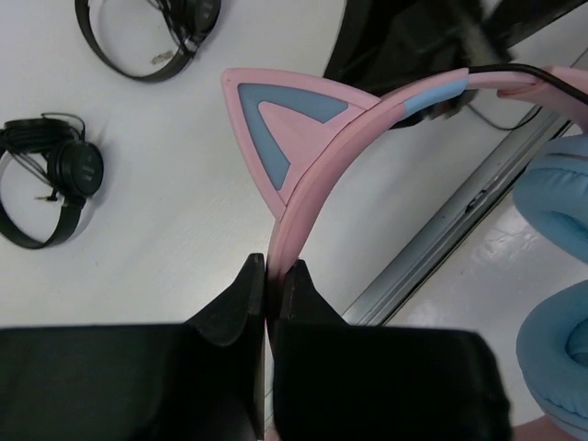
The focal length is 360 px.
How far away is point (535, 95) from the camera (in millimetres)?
130

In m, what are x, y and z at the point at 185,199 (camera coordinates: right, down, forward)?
(-0.136, -0.030, 0.451)

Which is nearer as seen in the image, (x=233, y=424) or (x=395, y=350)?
(x=395, y=350)

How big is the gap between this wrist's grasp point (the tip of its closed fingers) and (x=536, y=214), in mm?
114

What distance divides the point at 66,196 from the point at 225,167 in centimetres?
18.4

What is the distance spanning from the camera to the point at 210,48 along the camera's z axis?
1.481ft

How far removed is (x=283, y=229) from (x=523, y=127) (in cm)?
41.5

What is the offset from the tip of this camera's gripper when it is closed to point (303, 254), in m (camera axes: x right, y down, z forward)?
(0.018, 0.020, 0.285)

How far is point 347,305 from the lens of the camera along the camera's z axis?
42.8 cm

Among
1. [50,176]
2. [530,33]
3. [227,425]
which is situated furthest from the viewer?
[50,176]

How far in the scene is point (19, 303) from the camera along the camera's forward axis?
47.1cm

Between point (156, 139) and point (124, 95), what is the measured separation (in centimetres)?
7.4

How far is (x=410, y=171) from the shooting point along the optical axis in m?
0.423

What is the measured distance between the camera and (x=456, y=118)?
0.421 metres

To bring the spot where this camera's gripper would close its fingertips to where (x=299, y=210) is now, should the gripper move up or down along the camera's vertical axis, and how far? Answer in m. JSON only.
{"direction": "up", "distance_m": 0.021}

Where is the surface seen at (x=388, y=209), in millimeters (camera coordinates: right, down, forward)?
(111, -16, 425)

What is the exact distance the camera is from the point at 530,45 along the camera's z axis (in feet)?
1.352

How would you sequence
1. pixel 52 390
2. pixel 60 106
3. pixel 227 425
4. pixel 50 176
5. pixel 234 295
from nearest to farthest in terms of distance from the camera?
1. pixel 52 390
2. pixel 227 425
3. pixel 234 295
4. pixel 50 176
5. pixel 60 106

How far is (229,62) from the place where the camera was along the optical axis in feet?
1.472

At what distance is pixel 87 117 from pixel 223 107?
0.183 metres

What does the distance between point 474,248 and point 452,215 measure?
0.045 m

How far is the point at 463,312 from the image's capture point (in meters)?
0.410

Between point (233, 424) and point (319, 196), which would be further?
point (319, 196)

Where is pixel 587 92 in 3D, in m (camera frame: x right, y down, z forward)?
(0.104, -0.047, 0.127)

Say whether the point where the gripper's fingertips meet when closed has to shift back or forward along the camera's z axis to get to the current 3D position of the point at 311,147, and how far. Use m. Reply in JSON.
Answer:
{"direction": "back", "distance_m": 0.038}

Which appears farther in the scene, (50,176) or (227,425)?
(50,176)

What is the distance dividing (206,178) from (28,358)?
43.0 cm
